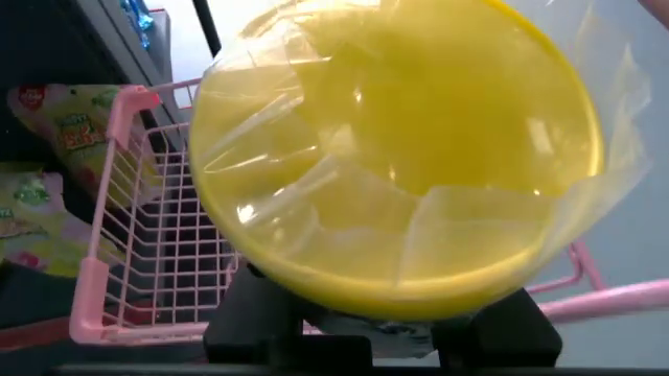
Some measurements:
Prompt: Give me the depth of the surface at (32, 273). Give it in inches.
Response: 20.8 inches

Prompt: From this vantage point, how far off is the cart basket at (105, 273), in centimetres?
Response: 33.4 centimetres

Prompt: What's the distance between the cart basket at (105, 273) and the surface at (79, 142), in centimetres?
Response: 25.7 centimetres

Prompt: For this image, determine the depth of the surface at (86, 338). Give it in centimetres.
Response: 29.3 centimetres

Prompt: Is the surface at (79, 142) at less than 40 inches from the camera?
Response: yes

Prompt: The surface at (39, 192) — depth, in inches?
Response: 15.5 inches

